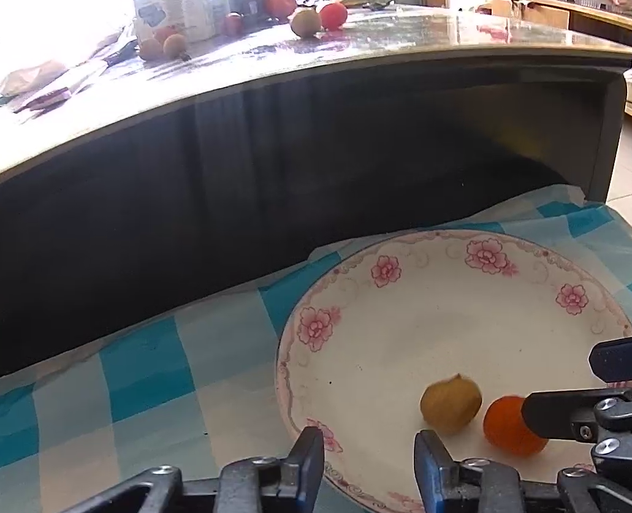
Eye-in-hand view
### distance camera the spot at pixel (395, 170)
Estimated at 29.3 cm.

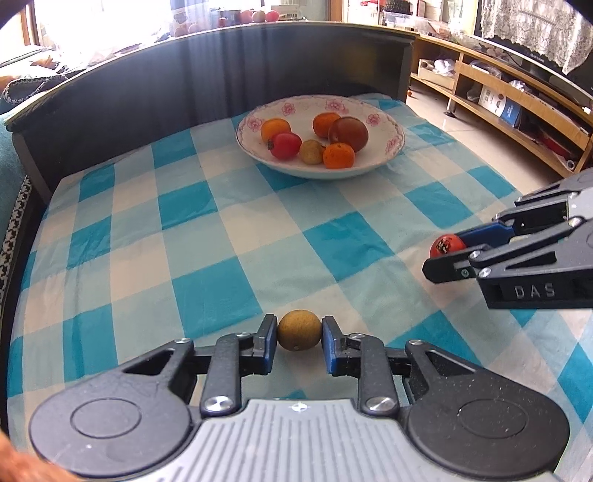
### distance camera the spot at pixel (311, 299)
Estimated at 19.0 cm.

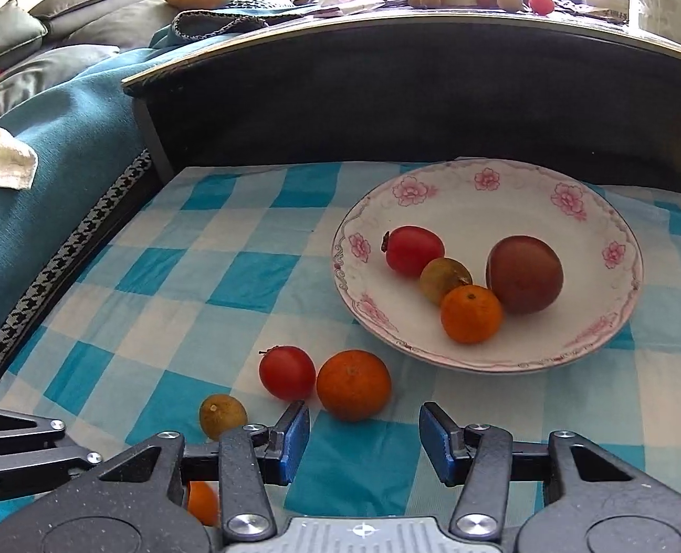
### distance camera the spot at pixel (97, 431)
Estimated at 20.5 cm.

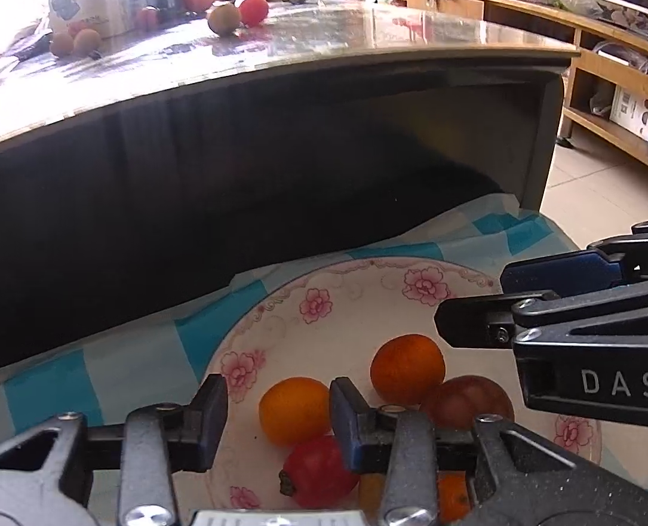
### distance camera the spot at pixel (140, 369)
Estimated at 22.4 cm.

